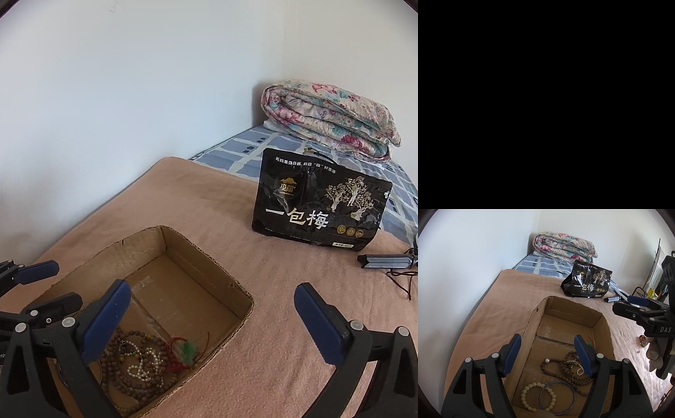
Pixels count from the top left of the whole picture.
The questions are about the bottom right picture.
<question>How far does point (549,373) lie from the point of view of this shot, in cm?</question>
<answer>16.1 cm</answer>
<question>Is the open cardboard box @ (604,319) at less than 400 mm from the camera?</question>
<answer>yes</answer>
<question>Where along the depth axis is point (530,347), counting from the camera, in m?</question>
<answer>0.191 m</answer>
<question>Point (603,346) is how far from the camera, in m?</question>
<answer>0.194 m</answer>
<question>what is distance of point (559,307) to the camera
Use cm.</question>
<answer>26.3 cm</answer>
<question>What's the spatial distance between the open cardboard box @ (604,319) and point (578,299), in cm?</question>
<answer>18.4 cm</answer>
